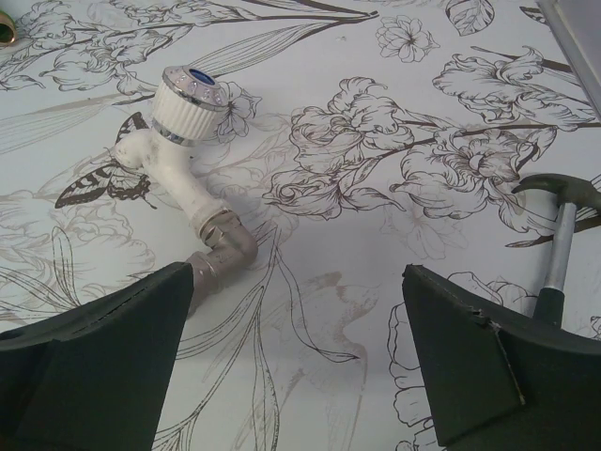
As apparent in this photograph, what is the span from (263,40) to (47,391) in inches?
12.70

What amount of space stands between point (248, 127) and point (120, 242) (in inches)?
4.77

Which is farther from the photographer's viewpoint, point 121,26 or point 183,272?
point 121,26

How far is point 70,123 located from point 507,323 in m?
0.309

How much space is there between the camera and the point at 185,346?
0.662ft

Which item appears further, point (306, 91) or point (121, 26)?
point (121, 26)

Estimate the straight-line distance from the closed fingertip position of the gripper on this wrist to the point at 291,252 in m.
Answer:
0.081

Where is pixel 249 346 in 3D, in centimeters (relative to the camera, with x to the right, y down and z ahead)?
(-3.0, 6.5, 20.3)

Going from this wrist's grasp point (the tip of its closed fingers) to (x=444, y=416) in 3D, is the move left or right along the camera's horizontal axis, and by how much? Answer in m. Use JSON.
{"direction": "right", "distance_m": 0.047}

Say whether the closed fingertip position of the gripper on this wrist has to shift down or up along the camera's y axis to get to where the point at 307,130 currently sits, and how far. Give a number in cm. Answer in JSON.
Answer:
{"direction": "up", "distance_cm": 9.1}

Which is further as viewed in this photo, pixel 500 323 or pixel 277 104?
pixel 277 104

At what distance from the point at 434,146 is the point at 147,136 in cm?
19.8

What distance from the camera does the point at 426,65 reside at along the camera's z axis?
0.315 metres

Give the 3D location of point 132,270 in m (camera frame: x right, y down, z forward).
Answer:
(-0.103, 0.026, 0.222)

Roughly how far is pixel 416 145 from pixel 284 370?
0.183 m

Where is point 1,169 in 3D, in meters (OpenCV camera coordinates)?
(-0.209, -0.040, 0.253)

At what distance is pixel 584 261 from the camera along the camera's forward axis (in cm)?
23.1

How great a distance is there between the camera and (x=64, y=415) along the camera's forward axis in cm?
7.0

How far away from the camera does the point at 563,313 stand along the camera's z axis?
21.5cm

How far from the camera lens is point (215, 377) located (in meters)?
0.195

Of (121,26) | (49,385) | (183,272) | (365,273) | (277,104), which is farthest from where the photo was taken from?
(121,26)

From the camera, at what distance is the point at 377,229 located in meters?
0.239

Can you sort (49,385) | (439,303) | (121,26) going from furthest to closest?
1. (121,26)
2. (439,303)
3. (49,385)

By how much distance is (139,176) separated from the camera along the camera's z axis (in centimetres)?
25.3

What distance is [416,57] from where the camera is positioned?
319 mm

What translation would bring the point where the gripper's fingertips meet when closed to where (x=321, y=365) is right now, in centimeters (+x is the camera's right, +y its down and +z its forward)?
(1.5, 5.6, 5.0)

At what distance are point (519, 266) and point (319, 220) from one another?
0.422 ft
